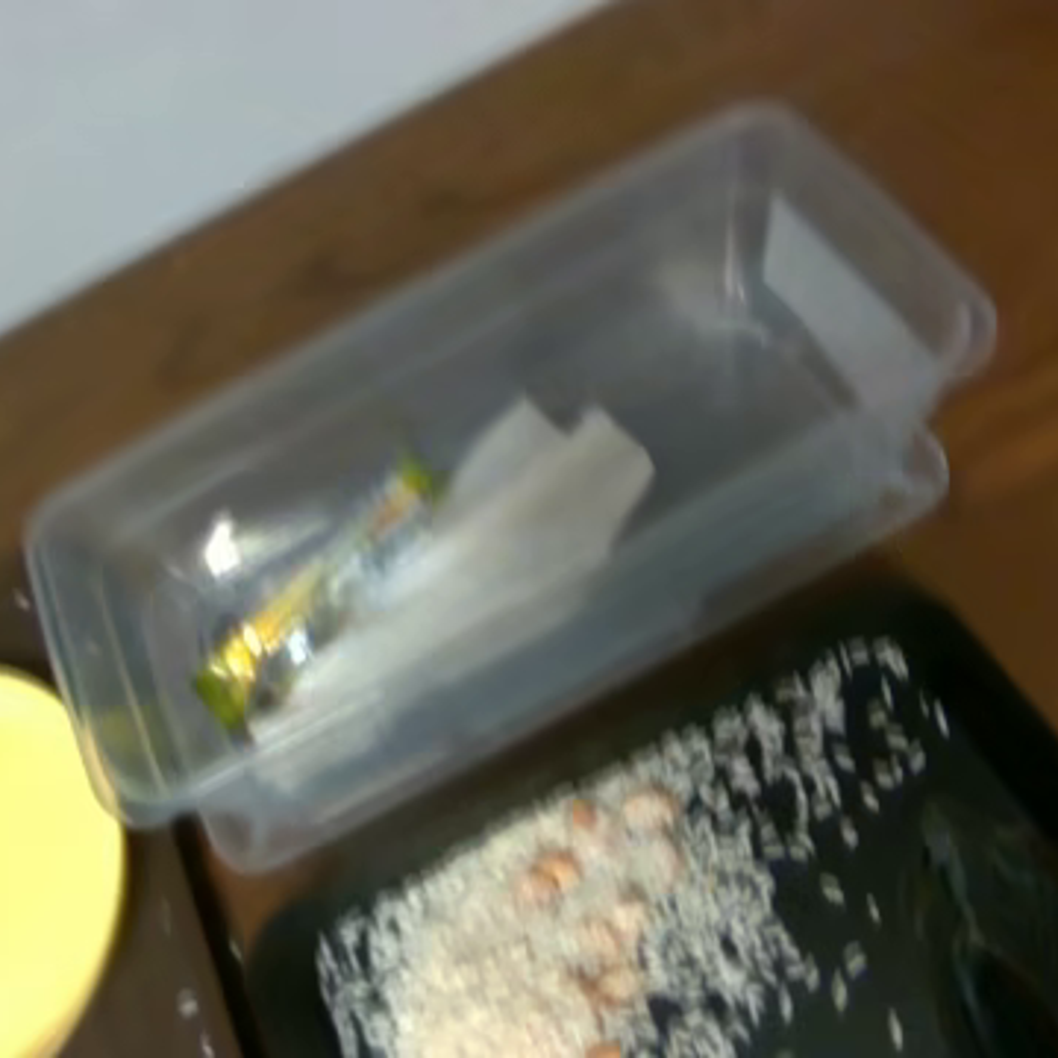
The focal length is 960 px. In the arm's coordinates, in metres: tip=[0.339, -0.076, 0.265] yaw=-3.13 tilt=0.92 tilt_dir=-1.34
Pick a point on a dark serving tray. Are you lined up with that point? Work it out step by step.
Dark serving tray: pixel (1003, 768)
Going straight down, the gripper lands at: (640, 964)
Offset right in the picture: about 0.128 m
Offset up in the picture: about 0.060 m
Picture right, in the arm's axes = (cos(yaw), sin(yaw)) = (cos(-3.13), sin(-3.13)) = (-1.000, -0.012)
Picture up, in the arm's axes = (-sin(yaw), cos(yaw)) = (0.012, -1.000)
Move = offset right * picture right + offset up * picture up = 0.128 * (-1.000, -0.012) + 0.060 * (0.012, -1.000) = (-0.127, -0.062) m
Target = tip + move = (0.339, -0.076) + (-0.127, -0.062) = (0.212, -0.138) m
Distance to move = sqrt((-0.127)^2 + (-0.062)^2) = 0.141 m
Lined up (within 0.02 m)? 0.141 >= 0.02, so no
